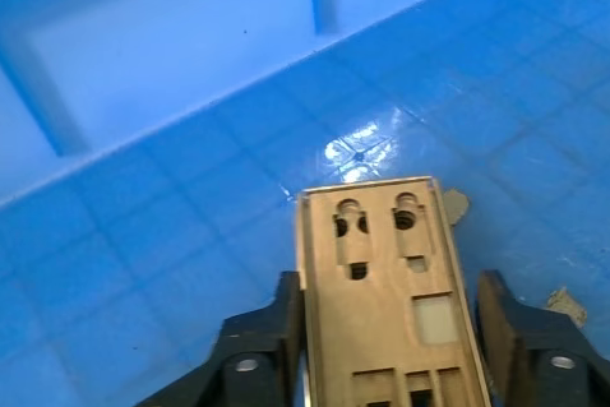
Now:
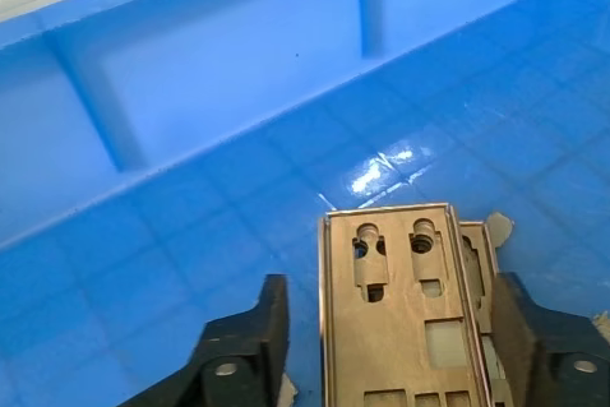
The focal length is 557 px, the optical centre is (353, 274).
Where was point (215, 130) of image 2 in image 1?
[161, 112]
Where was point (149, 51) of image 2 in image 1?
[82, 27]
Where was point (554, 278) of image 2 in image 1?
[511, 255]
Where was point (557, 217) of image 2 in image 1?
[515, 193]
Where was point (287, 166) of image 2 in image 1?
[237, 147]
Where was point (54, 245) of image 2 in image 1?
out of view
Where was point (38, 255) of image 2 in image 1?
out of view
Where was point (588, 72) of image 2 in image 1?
[549, 45]
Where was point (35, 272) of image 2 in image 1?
out of view
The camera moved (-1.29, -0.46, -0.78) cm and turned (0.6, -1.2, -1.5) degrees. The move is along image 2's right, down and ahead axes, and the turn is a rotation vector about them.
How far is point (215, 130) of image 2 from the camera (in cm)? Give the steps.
Same point in image 1: (161, 112)
Lens distortion: small
Without the rotation = (161, 112) rotated by (-0.6, 1.2, 1.5) degrees = (179, 115)
Parallax in x = 179 − 215 = -36 px
Pixels from centre = 179 − 353 = -174 px
Depth = (focal length × move right − pixels from centre × move ahead) ÷ parallax = (557 × (-1.29) − (-174) × (-0.78)) ÷ (-36) = (-718.53 − 135.72) ÷ (-36) = -854.25 ÷ (-36) = 23.7 cm
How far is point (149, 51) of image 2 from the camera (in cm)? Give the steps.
Same point in image 1: (82, 27)
Lens distortion: small
Without the rotation = (82, 27) rotated by (-0.6, 1.2, 1.5) degrees = (104, 30)
Parallax in x = 104 − 149 = -45 px
Pixels from centre = 104 − 353 = -249 px
Depth = (focal length × move right − pixels from centre × move ahead) ÷ parallax = (557 × (-1.29) − (-249) × (-0.78)) ÷ (-45) = (-718.53 − 194.22) ÷ (-45) = -912.75 ÷ (-45) = 20.3 cm
